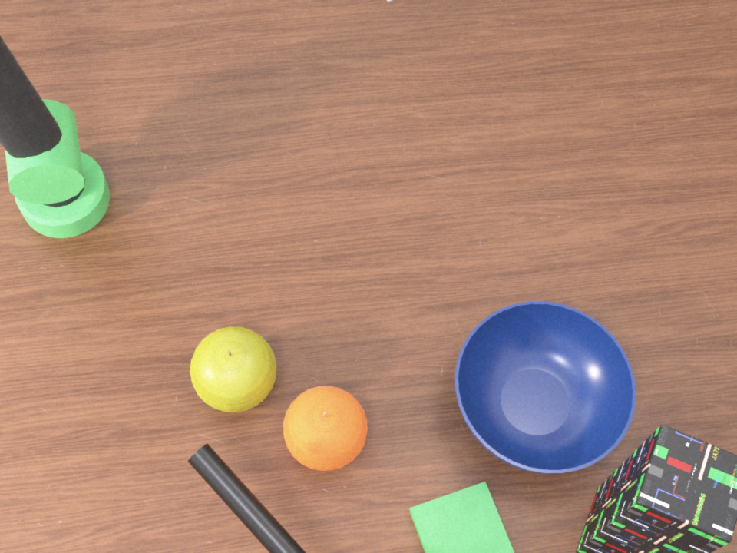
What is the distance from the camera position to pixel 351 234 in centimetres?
105.8

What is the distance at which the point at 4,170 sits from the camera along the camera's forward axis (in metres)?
1.078

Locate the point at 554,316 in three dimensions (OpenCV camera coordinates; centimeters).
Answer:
(18.3, 3.9, 98.0)

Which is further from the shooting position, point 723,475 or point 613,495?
point 613,495

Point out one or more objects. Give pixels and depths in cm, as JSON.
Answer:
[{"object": "bowl", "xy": [545, 387], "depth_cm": 98.7}]

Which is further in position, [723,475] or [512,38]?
[512,38]

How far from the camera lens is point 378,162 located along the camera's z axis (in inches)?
43.21

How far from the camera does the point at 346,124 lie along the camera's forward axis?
1.118 m

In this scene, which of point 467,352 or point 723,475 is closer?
point 723,475

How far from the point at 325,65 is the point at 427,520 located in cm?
53.3

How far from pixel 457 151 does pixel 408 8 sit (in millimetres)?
207

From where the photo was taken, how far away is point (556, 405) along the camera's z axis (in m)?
0.979

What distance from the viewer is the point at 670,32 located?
1189mm

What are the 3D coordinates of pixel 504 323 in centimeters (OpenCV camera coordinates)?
(13.3, 4.6, 98.0)

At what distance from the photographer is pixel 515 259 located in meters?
1.051

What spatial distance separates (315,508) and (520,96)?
52.3 centimetres

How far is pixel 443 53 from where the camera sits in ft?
3.822

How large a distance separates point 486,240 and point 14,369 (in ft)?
1.632
